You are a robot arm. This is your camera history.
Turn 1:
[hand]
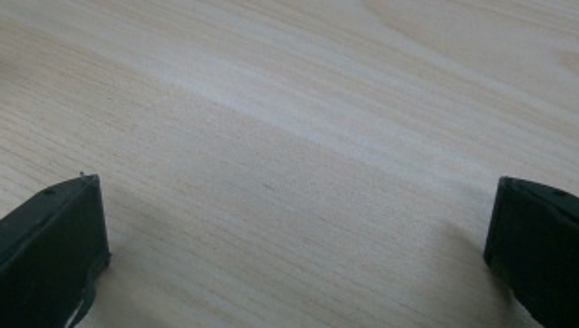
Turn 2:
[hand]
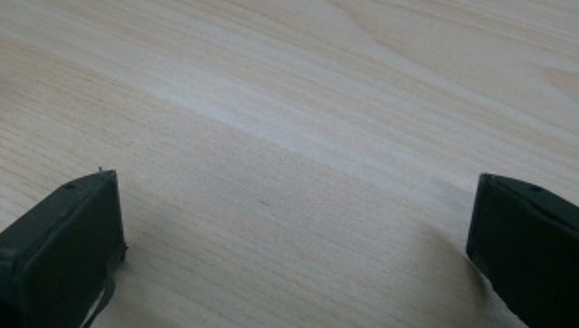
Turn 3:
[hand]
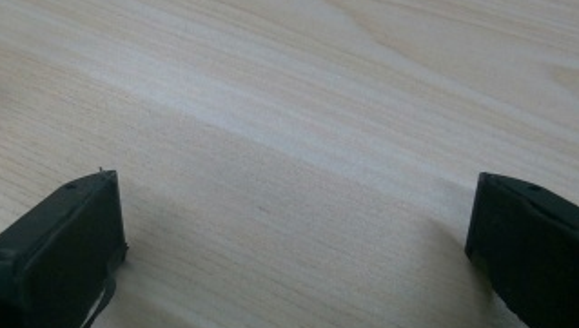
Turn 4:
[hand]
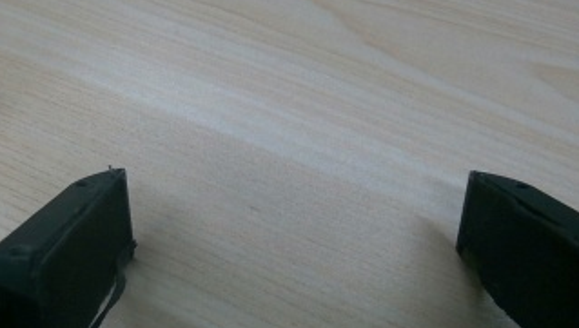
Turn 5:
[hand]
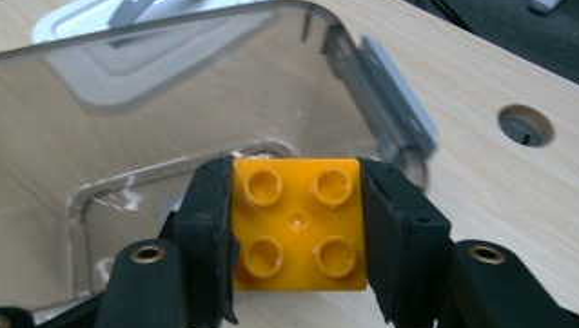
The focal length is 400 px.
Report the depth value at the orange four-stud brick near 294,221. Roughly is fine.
about 0.09 m
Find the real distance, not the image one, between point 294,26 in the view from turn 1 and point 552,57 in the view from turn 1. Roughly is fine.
about 0.08 m
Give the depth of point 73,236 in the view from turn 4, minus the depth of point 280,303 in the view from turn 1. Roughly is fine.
-0.03 m
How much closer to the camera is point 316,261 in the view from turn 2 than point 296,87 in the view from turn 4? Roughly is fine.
0.03 m
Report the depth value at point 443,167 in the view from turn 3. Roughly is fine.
about 0.12 m
